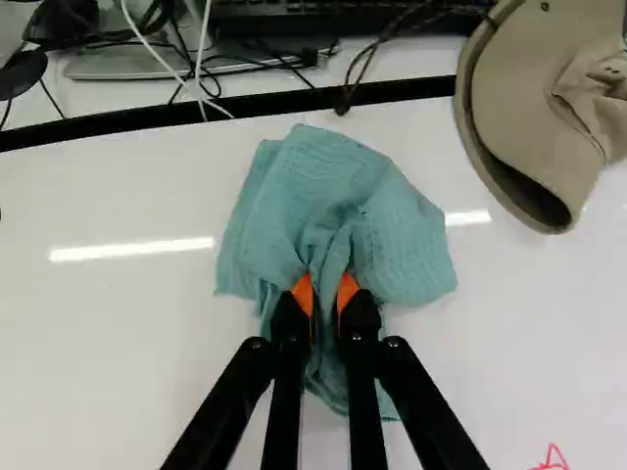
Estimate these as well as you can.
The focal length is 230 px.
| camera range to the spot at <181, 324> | 20.3 cm. |
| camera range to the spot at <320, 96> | 27.1 cm. |
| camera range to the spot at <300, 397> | 9.8 cm. |
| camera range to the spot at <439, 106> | 26.8 cm. |
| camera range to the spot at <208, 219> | 23.0 cm. |
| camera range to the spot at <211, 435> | 8.4 cm. |
